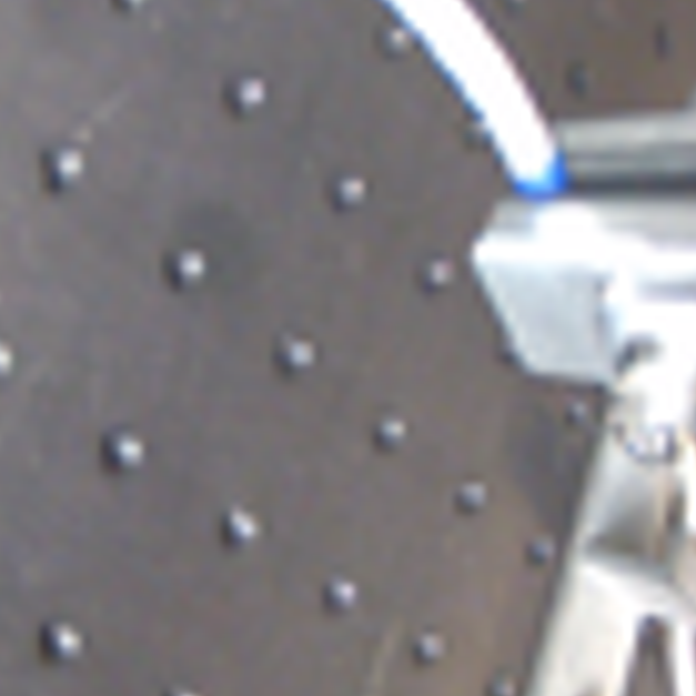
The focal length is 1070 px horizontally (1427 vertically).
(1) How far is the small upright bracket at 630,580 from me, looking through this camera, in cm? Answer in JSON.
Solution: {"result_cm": 21.6}
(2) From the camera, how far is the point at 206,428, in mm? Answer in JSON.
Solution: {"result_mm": 167}
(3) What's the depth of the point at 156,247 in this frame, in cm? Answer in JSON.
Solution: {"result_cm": 16.0}
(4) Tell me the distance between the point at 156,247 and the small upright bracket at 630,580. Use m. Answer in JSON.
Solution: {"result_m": 0.114}
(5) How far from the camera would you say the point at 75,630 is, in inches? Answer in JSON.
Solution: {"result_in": 6.1}
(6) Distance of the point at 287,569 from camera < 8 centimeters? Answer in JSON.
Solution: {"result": false}
